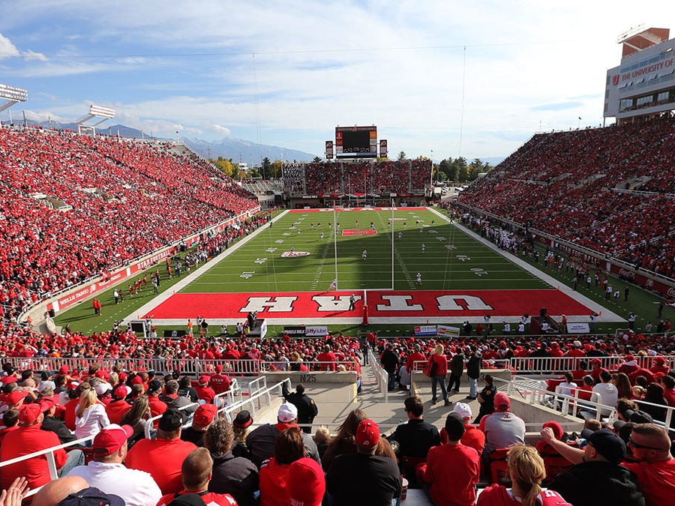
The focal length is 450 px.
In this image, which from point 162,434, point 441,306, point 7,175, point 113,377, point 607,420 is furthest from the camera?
point 7,175

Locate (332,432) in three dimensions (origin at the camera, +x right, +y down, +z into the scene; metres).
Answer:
(-0.08, 3.17, 7.99)

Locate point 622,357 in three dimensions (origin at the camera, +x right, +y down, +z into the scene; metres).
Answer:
(7.09, 2.61, 11.18)

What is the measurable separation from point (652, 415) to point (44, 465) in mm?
7219

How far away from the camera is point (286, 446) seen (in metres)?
3.42

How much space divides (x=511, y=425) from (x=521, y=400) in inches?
197

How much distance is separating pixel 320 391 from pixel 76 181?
126 feet

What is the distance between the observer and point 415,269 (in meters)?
30.7

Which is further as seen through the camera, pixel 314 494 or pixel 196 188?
pixel 196 188

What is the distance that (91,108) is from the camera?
67446mm

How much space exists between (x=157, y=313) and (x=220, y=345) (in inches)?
354

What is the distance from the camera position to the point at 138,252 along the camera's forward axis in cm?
3248

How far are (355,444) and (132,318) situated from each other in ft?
68.2

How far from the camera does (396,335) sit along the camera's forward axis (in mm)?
19326

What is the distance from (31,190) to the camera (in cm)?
3416

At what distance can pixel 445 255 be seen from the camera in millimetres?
34599

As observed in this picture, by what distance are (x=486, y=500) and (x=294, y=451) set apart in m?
1.39

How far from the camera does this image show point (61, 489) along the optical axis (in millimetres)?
2687

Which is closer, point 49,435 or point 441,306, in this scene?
point 49,435

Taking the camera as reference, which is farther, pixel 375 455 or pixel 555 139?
pixel 555 139

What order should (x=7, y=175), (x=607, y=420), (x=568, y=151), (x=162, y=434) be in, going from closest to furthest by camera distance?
(x=162, y=434), (x=607, y=420), (x=7, y=175), (x=568, y=151)

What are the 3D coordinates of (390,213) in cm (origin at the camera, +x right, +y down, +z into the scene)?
(757, -567, 6445)

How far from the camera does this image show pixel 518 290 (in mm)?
25164
